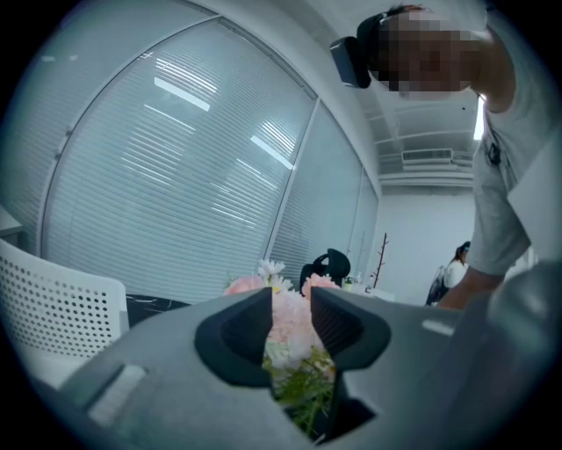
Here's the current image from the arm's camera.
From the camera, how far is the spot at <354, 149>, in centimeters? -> It's about 143.2 centimeters away.
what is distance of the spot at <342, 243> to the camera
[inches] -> I'd say 54.1 inches.
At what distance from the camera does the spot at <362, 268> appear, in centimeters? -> Depth: 203.0 centimeters.
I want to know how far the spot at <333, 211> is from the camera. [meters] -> I'd estimate 1.187 meters.
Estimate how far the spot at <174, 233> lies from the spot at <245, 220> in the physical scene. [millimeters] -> About 332 millimeters, straight-line.
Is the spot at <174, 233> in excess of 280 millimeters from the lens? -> Yes.
